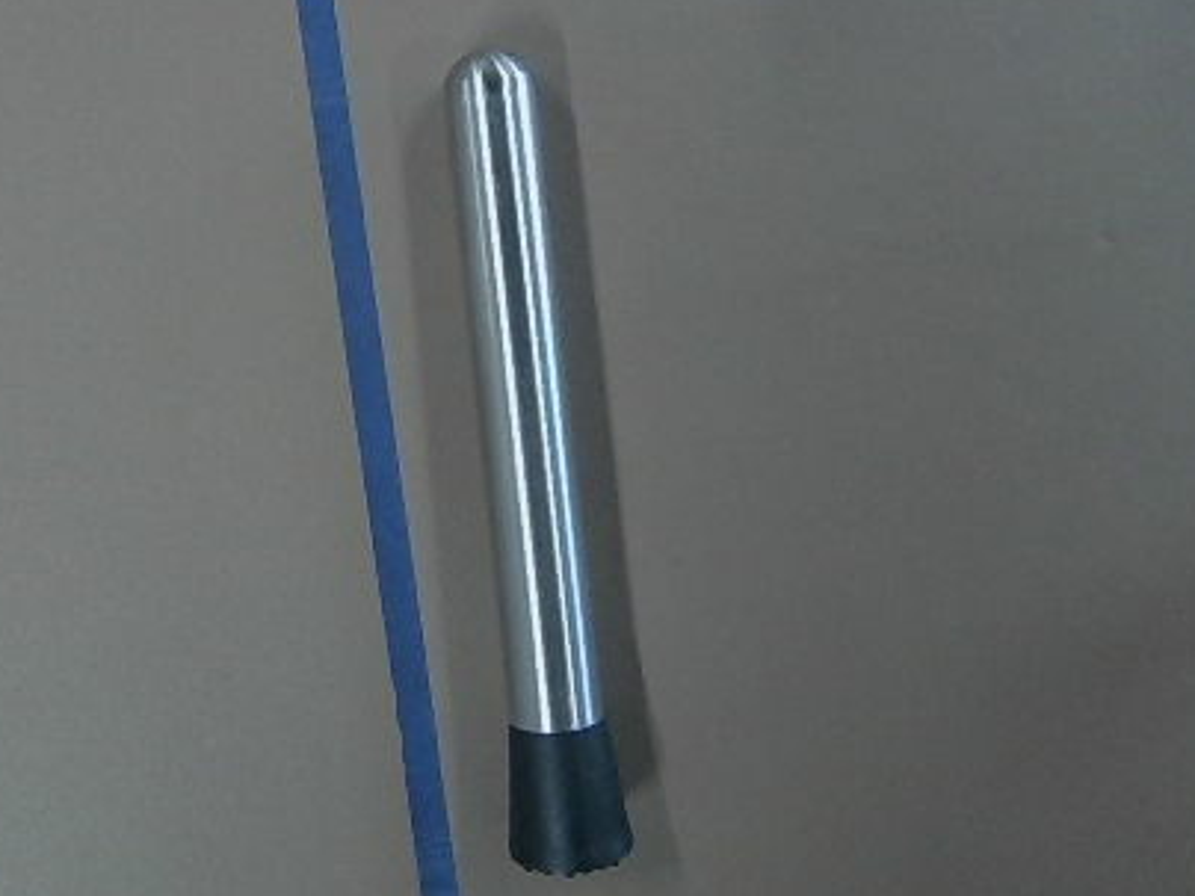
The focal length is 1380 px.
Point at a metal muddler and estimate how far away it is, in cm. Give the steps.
Pixel: (569, 826)
Endpoints: (506, 53), (573, 872)
Span in the image = sqrt((573 - 506)^2 + (872 - 53)^2) = 822 px
Actual span: about 21.0 cm
Distance = focal length * actual span / span in the image = 1380 * 21.0 / 822 = 35.3 cm
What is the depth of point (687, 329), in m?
0.371
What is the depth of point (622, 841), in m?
0.354
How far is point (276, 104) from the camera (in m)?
0.363
